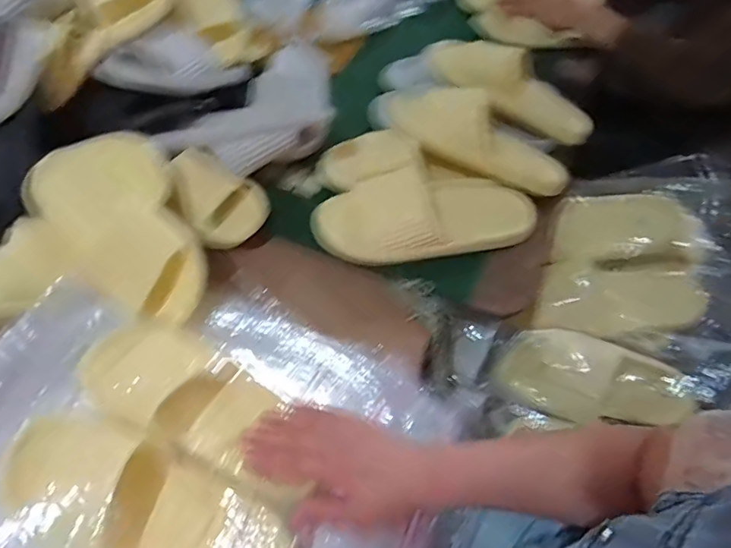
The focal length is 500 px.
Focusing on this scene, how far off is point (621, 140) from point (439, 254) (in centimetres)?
72.6

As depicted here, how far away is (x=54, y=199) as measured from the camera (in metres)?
0.551

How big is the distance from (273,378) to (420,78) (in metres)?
0.506

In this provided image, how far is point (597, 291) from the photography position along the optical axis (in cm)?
68.9

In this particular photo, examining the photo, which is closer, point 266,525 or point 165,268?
point 266,525

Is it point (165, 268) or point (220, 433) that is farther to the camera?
point (165, 268)

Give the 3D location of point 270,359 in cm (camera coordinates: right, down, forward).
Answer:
(-10.2, 9.2, 52.8)

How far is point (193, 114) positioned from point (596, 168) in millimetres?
970

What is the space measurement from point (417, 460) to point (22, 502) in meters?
0.337

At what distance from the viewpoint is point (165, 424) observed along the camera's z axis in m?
0.437

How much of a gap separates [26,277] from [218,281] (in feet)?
0.698

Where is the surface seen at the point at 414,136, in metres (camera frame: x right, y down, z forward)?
(0.060, -0.173, 0.628)

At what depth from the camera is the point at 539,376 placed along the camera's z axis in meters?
0.639

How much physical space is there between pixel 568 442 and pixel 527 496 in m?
0.062

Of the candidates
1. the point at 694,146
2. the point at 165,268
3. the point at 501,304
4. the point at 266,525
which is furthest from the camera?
the point at 694,146

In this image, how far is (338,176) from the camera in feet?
2.202

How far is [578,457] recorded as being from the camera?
0.431 metres

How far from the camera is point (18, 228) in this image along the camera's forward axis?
0.552 m

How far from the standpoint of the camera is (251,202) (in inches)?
25.03

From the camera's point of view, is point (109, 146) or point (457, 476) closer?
point (457, 476)

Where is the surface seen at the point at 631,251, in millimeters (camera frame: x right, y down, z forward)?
(360, -30, 697)

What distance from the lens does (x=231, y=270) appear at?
2.063 ft

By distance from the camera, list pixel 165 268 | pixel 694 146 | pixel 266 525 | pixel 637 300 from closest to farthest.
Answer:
pixel 266 525, pixel 165 268, pixel 637 300, pixel 694 146
